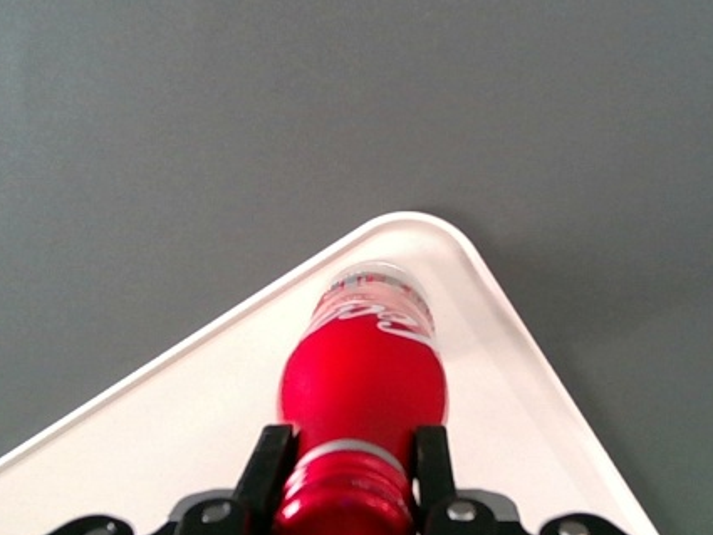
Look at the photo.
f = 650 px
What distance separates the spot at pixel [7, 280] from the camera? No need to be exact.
0.31 m.
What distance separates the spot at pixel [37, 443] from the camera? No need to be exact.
0.33 m.
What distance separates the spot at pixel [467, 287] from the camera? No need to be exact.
0.30 m.
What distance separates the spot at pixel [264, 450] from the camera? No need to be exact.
0.14 m.
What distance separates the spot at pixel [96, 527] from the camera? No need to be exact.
0.11 m.
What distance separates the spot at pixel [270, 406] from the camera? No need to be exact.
0.31 m.
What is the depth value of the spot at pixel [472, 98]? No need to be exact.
0.28 m.
